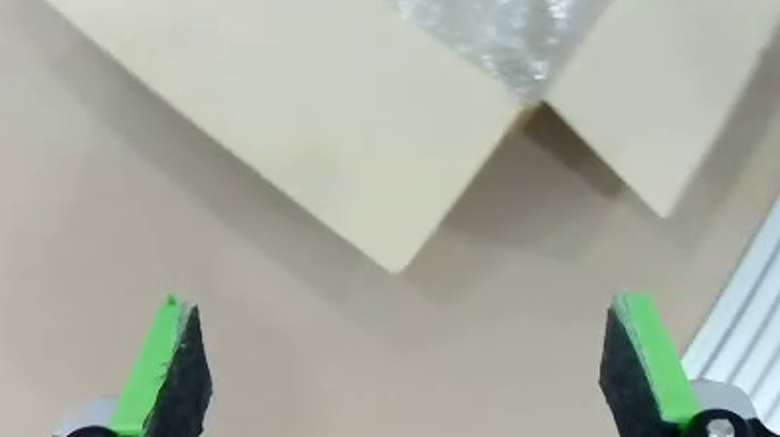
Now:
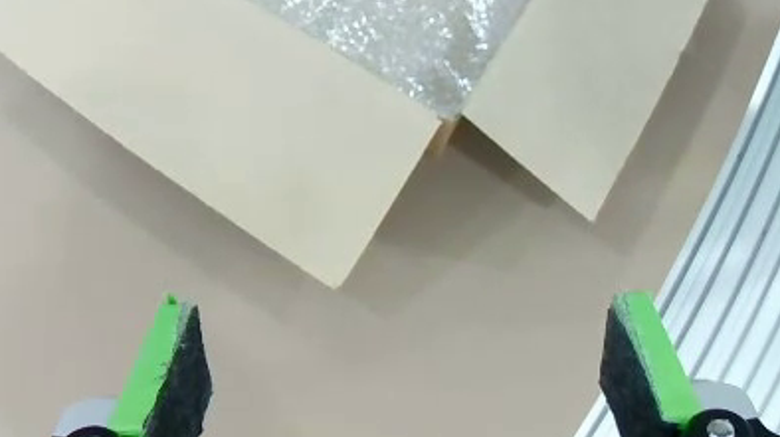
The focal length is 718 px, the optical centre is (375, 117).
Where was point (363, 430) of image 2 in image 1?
[412, 417]
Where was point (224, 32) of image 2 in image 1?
out of view
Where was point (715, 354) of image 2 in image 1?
[754, 360]
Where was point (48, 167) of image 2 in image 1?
[95, 125]
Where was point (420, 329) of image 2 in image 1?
[478, 317]
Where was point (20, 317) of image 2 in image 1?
[58, 281]
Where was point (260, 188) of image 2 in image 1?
[327, 163]
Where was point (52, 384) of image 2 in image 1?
[88, 353]
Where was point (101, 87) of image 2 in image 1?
[161, 46]
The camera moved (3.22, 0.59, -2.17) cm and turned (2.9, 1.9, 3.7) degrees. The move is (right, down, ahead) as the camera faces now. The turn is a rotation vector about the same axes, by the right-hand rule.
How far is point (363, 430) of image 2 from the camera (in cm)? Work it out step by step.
In image 1: (412, 417)
Lens distortion: too large to triangulate
Depth by eye ≈ 46.2 cm
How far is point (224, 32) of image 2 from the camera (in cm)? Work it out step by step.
In image 1: out of view, so can't triangulate
Depth by eye ≈ 44.6 cm
